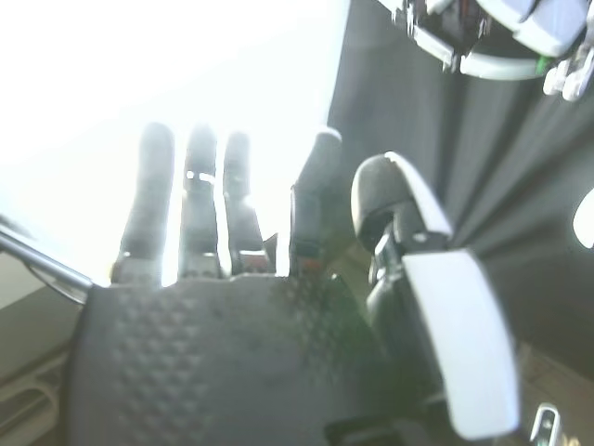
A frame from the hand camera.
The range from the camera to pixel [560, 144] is 74.1 centimetres.
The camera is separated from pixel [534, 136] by 77.4 centimetres.
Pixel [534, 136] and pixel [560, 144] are 6.6 centimetres apart.
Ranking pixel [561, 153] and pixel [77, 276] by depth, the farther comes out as pixel [561, 153].
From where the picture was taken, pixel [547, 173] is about 79.4 centimetres away.
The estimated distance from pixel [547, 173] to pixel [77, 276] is 109.4 centimetres.
